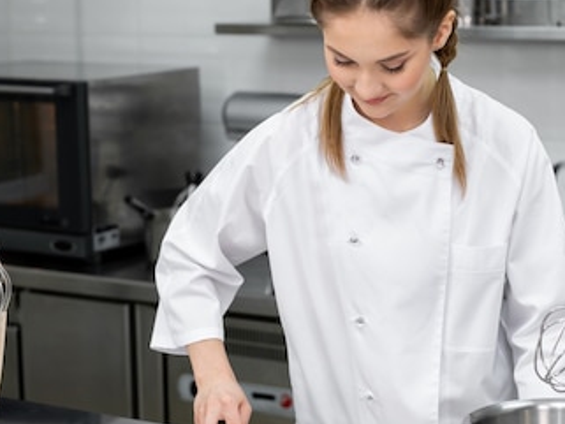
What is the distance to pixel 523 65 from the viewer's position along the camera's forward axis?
385cm

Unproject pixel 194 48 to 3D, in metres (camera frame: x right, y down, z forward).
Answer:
(-0.28, -0.52, 4.42)

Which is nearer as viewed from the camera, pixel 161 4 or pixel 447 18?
pixel 447 18

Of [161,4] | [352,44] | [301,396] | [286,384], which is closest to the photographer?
[352,44]

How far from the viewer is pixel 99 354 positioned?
12.6 feet

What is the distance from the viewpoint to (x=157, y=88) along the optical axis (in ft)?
13.6

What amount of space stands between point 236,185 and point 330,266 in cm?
20

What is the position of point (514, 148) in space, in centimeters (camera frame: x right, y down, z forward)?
(36, -10, 215)

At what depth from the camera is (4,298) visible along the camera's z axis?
5.57ft

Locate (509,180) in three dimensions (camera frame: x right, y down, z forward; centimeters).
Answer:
(35, -5, 214)

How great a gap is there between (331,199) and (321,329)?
217mm

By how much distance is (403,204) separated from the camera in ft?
7.07

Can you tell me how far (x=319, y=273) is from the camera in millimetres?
2231

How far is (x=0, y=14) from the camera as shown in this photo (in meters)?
4.73

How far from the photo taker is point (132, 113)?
13.3ft

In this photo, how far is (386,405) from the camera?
2.19 meters

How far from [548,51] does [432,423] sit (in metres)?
1.88

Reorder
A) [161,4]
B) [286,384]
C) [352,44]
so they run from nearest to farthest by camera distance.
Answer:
1. [352,44]
2. [286,384]
3. [161,4]

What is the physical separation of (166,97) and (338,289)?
2071 millimetres

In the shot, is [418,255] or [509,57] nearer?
[418,255]

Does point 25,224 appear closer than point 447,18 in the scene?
No

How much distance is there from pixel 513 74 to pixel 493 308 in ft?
6.00

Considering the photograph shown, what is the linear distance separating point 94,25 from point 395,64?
280 centimetres
